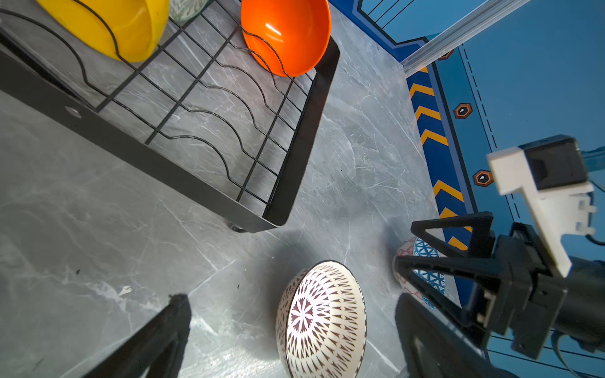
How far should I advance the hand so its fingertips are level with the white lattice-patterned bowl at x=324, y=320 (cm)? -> 9.8
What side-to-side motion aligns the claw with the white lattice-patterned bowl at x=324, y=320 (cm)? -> right: 3.8
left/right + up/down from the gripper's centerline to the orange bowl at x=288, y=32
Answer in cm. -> left: 0.5; up: 13.3
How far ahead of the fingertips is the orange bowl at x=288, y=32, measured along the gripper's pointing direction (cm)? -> 28.4
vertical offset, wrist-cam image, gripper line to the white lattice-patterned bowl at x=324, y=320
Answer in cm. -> down: 16.3
